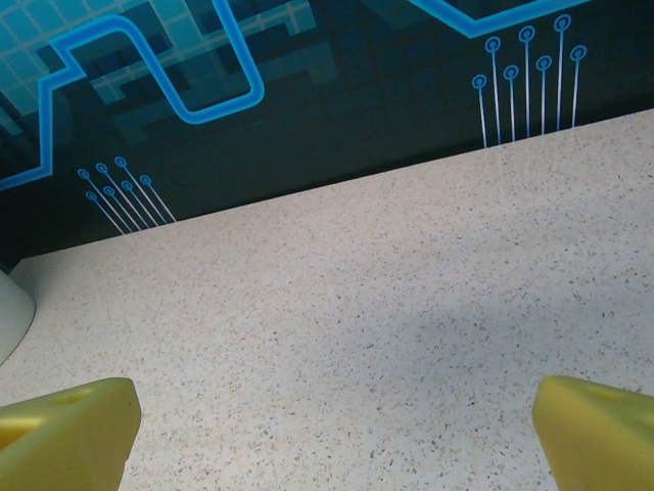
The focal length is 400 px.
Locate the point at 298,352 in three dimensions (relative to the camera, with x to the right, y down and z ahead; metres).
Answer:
(-0.029, 0.102, 0.398)

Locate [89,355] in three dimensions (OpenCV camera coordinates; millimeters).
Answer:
(-302, 134, 501)

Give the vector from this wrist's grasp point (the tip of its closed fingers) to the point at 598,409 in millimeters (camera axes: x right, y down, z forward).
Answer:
(48, -5, -20)

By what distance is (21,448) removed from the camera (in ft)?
0.202

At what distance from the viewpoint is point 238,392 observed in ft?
1.275

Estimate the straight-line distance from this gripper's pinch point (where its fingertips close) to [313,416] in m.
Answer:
0.275

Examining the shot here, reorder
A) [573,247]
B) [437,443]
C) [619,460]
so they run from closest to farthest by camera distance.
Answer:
[619,460] < [437,443] < [573,247]

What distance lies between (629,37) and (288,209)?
456 mm

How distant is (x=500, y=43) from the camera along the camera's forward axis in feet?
1.500

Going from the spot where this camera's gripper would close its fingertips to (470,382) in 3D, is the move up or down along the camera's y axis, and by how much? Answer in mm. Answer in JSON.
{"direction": "down", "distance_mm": 72}

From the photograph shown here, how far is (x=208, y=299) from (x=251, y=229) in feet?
0.412

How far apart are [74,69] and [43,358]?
38.3cm

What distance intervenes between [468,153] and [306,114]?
22.4 cm

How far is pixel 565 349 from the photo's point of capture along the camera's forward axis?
0.313 metres

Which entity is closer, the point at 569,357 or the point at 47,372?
the point at 569,357

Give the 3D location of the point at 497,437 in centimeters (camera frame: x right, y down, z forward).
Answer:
(12.2, 13.5, 28.6)

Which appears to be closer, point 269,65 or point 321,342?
point 321,342

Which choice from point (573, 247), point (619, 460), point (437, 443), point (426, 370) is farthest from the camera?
point (573, 247)

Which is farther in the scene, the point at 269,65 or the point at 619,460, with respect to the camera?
the point at 269,65

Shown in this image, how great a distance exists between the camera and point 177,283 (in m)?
0.547

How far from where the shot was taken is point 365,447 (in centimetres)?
31.2

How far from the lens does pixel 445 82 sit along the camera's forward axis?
49.2cm

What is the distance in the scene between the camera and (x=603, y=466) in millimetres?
71

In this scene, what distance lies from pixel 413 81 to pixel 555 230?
0.245m

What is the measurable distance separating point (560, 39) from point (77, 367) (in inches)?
27.35

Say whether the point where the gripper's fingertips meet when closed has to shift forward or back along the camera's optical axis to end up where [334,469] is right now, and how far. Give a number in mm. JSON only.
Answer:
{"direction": "forward", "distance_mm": 215}

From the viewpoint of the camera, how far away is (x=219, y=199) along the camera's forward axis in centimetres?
64.0
